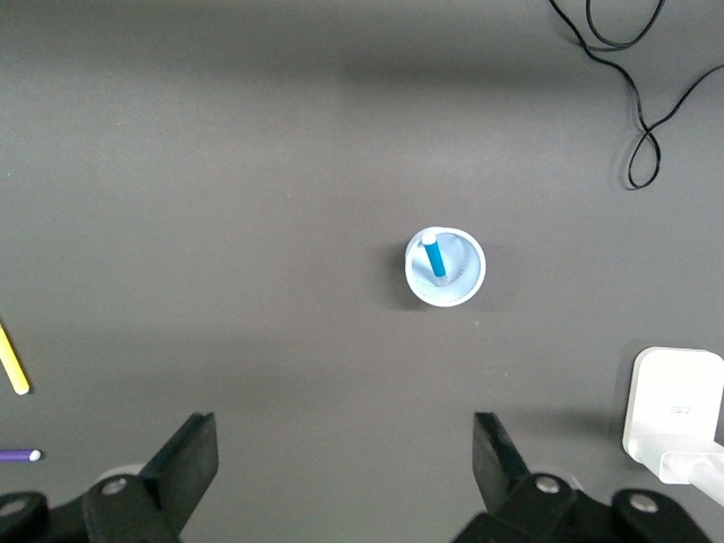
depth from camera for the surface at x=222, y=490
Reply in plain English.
25.3 in or so.
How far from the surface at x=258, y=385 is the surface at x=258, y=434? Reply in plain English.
Roughly 3.0 in in a straight line.
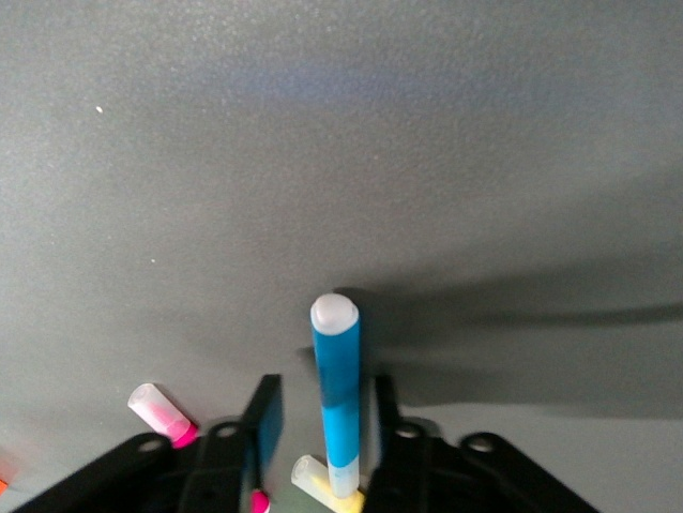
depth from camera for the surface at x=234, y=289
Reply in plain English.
5.4 in or so.
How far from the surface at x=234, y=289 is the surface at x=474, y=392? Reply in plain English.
Roughly 3.4 in in a straight line.
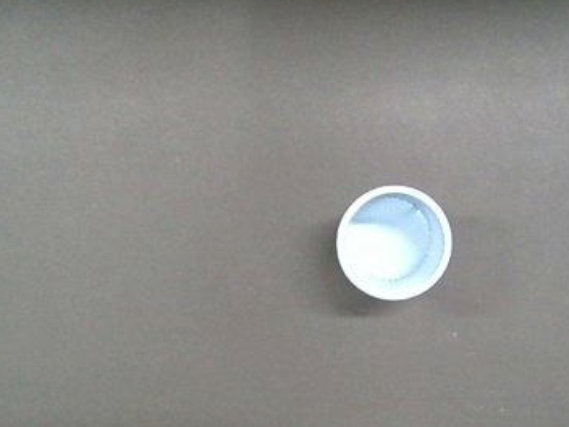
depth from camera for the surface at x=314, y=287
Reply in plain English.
23.2 in or so.
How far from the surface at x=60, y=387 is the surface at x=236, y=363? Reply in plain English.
Roughly 6.9 in in a straight line.
